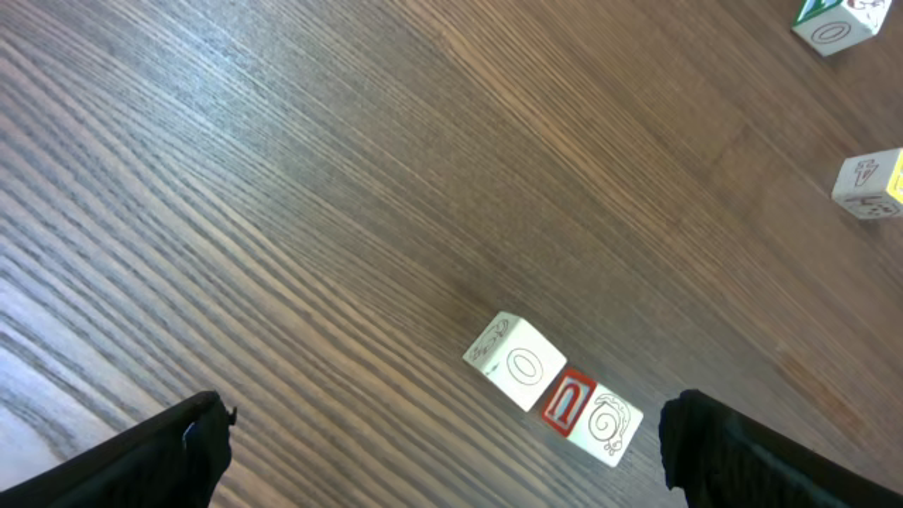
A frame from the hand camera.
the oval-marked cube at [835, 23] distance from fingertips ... 32.5 cm
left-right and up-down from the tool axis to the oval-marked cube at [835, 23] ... 22.1 cm right; 7.7 cm up
